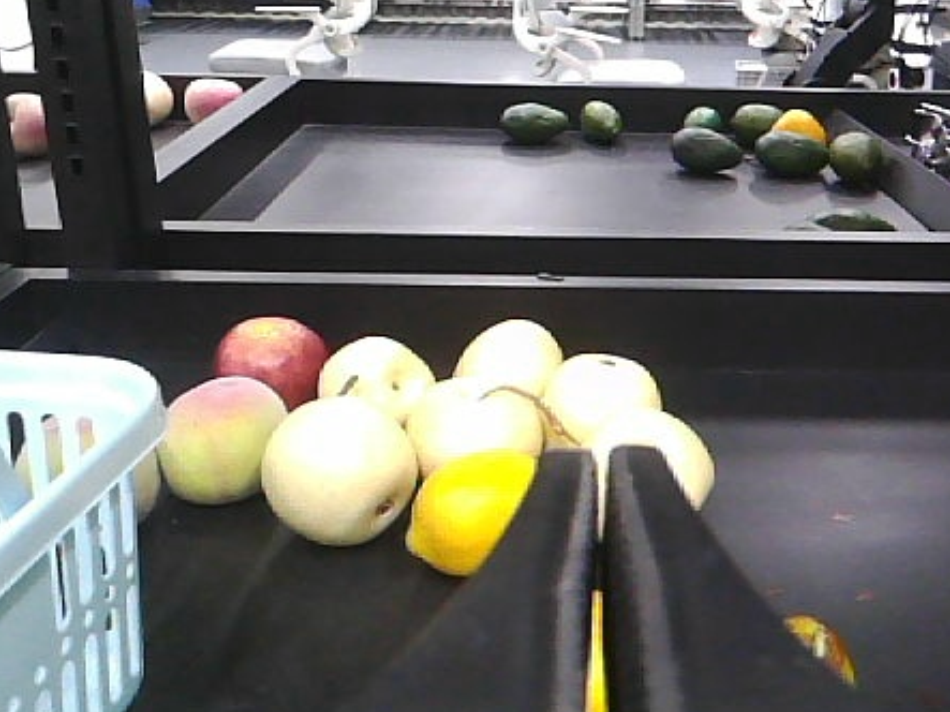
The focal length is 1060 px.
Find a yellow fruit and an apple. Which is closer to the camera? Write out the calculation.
Yellow fruit: pixel (466, 502), depth ≈ 56.2 cm
Apple: pixel (219, 423), depth ≈ 63.3 cm
Depths: 56.2 < 63.3
Answer: yellow fruit
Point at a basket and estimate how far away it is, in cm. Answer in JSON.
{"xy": [24, 582], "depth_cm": 38.3}
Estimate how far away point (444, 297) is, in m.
0.82
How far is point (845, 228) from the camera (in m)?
1.06
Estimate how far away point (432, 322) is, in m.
0.83
